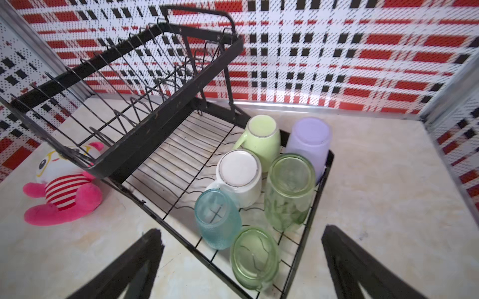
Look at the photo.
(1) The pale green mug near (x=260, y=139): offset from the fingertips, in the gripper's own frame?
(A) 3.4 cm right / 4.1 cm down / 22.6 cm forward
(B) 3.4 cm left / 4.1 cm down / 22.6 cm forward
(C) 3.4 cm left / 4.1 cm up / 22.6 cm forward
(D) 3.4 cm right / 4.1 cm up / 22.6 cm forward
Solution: A
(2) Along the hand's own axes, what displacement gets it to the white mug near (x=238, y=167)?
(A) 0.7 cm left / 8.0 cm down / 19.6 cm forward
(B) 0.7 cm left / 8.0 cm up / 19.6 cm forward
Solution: A
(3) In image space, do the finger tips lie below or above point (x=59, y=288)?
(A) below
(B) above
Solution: B
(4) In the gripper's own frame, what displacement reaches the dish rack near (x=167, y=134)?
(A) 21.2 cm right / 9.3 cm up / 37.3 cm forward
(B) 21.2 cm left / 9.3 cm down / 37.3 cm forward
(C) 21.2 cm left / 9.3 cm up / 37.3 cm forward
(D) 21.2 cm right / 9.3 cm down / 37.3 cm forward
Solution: B
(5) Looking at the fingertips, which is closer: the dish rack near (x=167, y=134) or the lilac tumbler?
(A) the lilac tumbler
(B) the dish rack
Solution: A
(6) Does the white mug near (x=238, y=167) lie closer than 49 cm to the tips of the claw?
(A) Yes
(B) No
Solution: A
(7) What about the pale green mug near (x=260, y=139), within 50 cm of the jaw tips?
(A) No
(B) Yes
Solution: B
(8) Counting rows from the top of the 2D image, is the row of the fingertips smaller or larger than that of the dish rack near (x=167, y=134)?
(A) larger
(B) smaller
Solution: A
